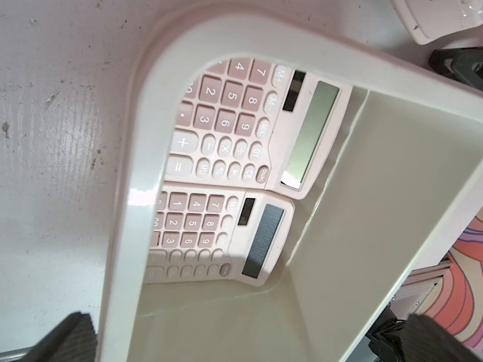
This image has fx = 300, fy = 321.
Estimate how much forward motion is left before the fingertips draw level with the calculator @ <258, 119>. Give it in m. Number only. 0.179
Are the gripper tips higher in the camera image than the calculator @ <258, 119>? no
